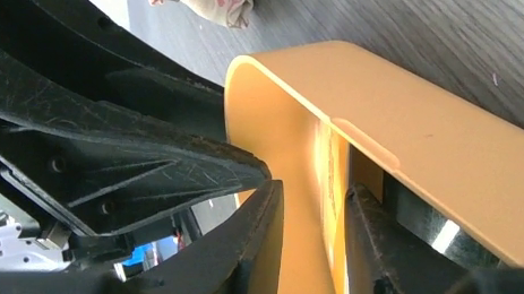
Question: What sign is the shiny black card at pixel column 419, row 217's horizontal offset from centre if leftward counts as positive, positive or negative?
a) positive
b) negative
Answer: b

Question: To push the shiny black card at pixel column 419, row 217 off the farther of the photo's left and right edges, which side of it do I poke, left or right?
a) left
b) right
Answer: b

